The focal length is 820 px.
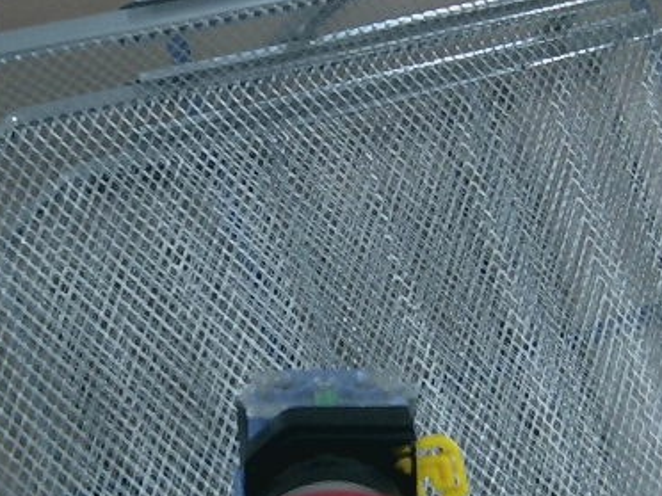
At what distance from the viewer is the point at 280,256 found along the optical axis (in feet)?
1.13

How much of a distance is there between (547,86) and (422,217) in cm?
9.3

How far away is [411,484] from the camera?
165 millimetres

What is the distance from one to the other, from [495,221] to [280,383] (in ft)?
0.61

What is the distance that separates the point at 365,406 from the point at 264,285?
17.4 cm

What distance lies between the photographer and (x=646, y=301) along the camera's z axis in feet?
1.23

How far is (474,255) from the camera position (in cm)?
35.8

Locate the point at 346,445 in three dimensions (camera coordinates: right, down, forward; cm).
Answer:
(0.3, 3.9, 16.3)

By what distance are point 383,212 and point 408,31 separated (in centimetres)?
8.6

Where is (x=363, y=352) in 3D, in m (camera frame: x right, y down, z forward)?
(0.013, 0.043, 0.343)

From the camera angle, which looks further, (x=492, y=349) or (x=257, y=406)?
(x=492, y=349)

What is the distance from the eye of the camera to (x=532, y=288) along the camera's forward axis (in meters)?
0.36

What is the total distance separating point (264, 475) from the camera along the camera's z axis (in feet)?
0.53

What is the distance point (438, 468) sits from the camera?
1.093 ft

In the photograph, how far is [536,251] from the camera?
0.36 metres

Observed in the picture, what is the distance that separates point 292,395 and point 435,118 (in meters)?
0.22

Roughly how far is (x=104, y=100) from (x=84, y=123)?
0.02m

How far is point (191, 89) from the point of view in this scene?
0.28m

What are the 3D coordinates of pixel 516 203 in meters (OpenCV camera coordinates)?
(0.081, -0.019, 0.367)
